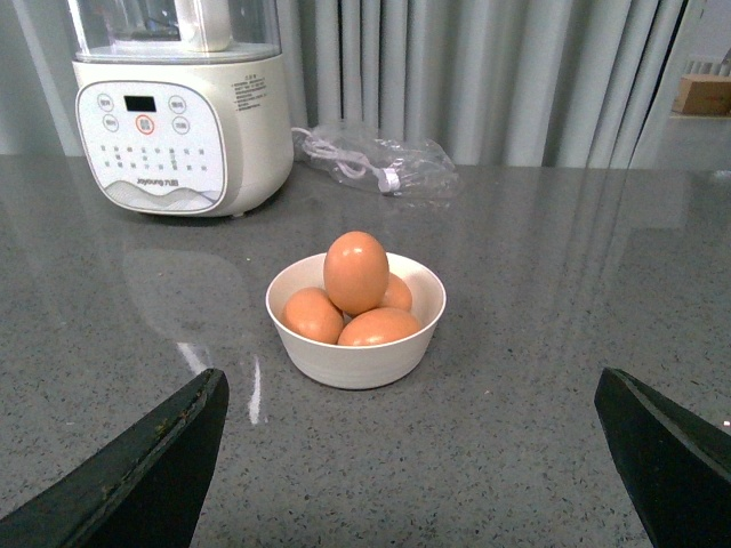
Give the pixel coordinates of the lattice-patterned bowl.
I can't tell, because I don't see any lattice-patterned bowl.
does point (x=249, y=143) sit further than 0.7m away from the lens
No.
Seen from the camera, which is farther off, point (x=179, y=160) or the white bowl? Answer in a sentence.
Between point (x=179, y=160) and the white bowl, the object deeper in the scene is point (x=179, y=160).
